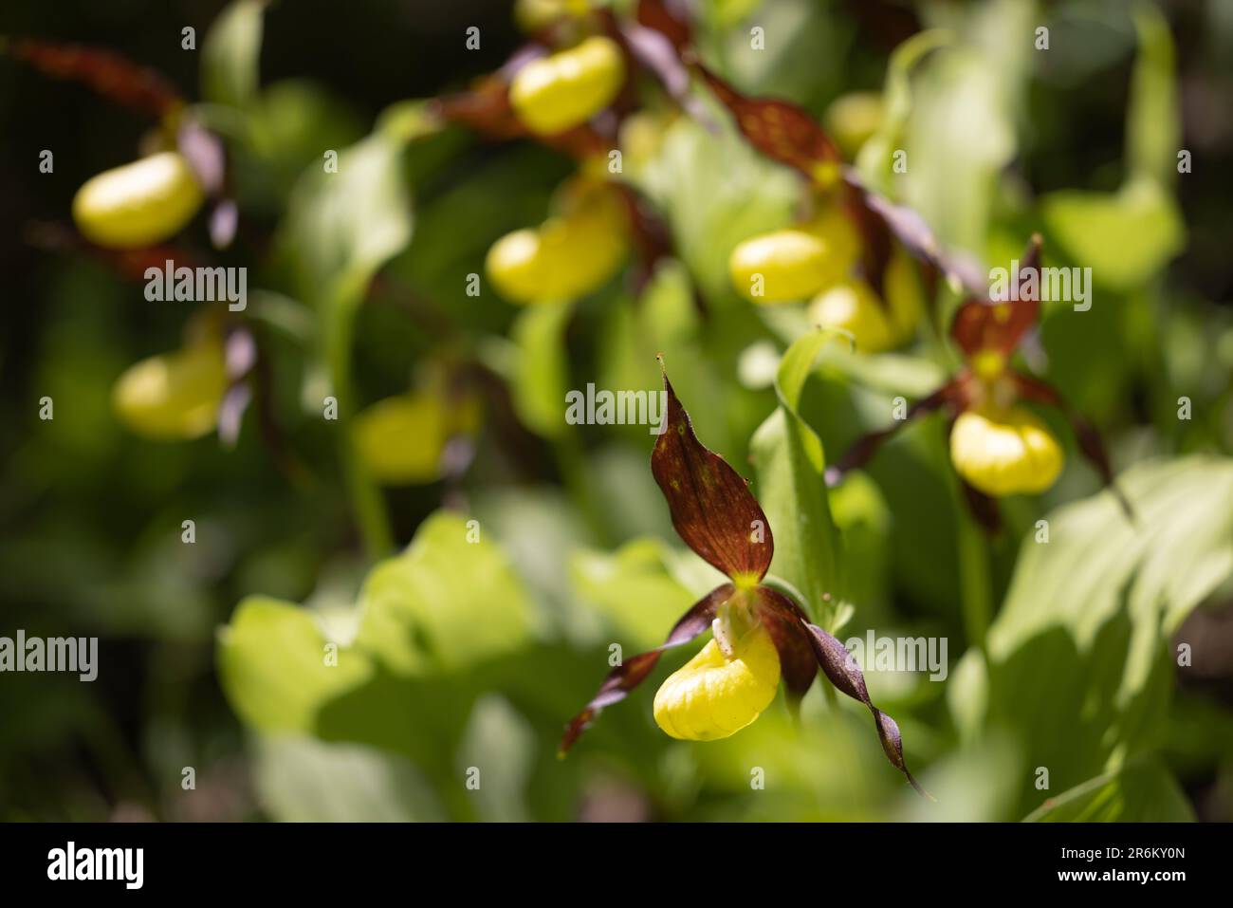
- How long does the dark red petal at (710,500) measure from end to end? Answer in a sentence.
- I'd guess 0.047 metres.
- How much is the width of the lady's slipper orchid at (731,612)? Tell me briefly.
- 0.075 metres
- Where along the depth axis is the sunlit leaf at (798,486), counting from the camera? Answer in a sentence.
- It's roughly 0.379 metres from the lens.
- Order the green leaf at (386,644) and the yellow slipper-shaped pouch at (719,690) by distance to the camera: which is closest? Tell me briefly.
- The yellow slipper-shaped pouch, I think.
